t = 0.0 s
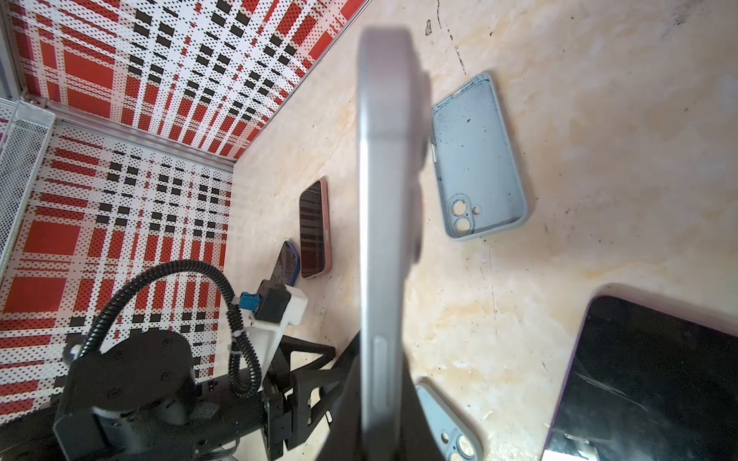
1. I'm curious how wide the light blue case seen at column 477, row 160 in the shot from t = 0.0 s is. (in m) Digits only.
0.076
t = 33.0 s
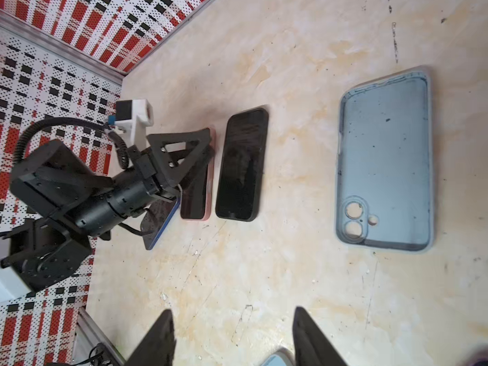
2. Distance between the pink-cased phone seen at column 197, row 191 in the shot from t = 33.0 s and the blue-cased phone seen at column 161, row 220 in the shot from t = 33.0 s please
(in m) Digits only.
0.117
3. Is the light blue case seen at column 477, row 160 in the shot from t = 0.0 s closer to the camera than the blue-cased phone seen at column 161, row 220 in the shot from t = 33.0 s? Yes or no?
Yes.
